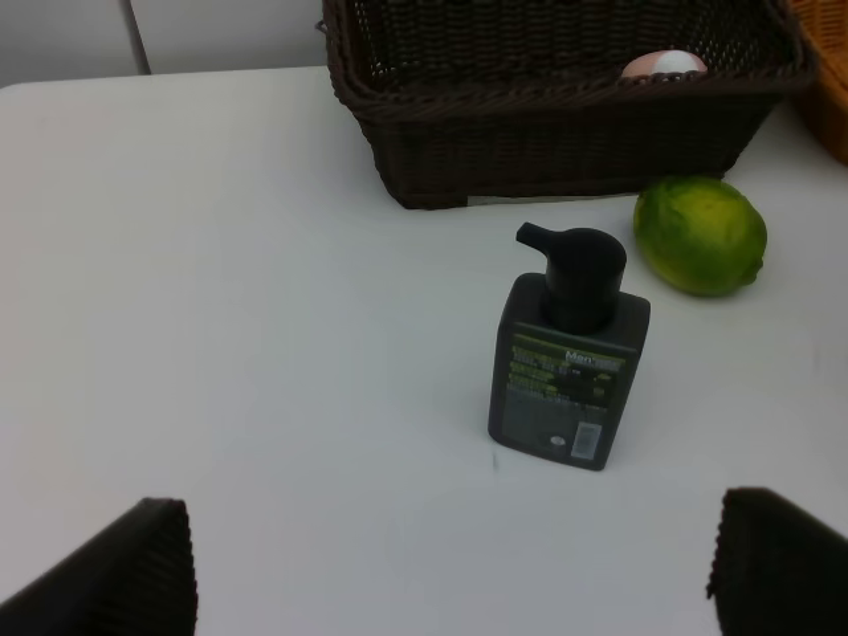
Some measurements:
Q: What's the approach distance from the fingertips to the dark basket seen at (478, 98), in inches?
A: 14.5 inches forward.
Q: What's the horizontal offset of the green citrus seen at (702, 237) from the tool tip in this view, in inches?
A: Something like 6.0 inches to the right.
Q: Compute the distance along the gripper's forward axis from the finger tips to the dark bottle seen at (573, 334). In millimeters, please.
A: Close to 215 millimeters.
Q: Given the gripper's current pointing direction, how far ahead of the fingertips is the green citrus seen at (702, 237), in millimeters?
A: 339 millimeters ahead.
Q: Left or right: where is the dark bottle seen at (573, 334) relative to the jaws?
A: That's right.
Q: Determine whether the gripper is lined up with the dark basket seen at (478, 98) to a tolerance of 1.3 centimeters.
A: no
